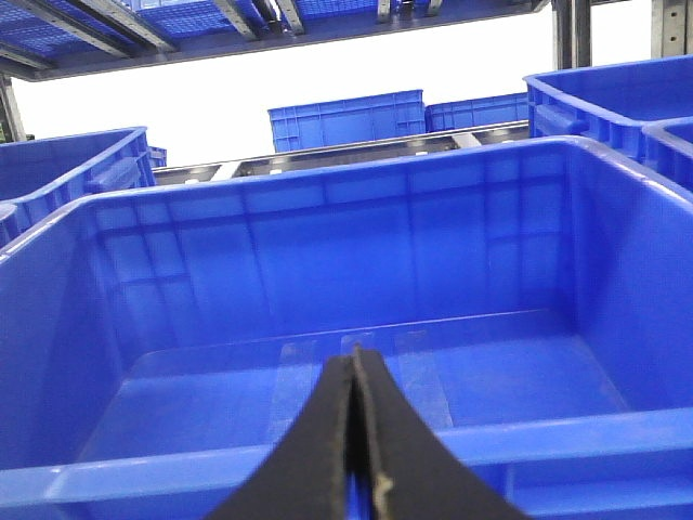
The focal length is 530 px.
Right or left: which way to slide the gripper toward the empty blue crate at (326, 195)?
left
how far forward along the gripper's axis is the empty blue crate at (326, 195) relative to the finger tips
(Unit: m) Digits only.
0.339
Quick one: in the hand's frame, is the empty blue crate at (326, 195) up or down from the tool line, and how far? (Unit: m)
down: 0.046
